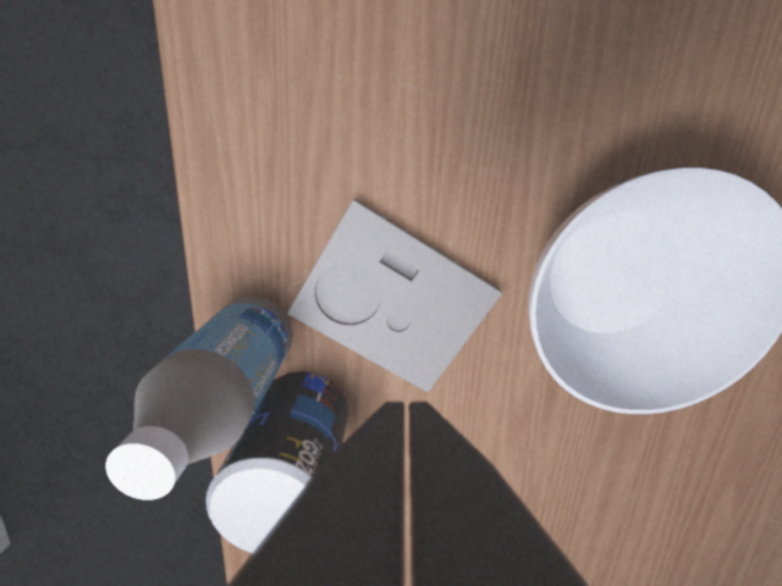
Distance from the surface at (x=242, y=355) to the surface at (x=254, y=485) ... 3 inches
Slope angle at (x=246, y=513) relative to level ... 0 deg
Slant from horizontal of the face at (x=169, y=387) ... 60 deg
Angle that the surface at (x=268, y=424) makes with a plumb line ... 0 deg
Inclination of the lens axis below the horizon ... 71 deg
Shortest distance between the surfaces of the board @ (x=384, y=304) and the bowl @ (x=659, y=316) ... 1 inch
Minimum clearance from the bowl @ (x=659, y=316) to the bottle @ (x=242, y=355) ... 7 inches
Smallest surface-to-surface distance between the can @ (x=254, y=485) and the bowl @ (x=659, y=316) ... 6 inches
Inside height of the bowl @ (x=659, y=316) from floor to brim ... 2 inches
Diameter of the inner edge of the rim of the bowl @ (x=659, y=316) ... 6 inches
